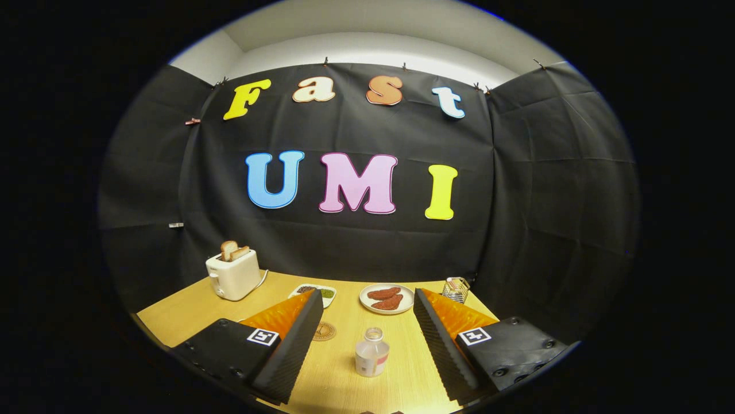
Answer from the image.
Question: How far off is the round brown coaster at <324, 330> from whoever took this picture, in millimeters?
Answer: Around 408 millimeters.

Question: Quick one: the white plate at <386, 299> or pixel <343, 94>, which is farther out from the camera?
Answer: Pixel <343, 94>.

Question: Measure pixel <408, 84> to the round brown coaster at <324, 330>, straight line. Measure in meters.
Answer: Around 1.38 meters.

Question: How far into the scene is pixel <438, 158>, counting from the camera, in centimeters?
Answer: Around 89 centimeters.

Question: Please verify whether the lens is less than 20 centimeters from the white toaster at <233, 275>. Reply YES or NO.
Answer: NO.

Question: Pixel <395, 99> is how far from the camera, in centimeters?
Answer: Around 86 centimeters.

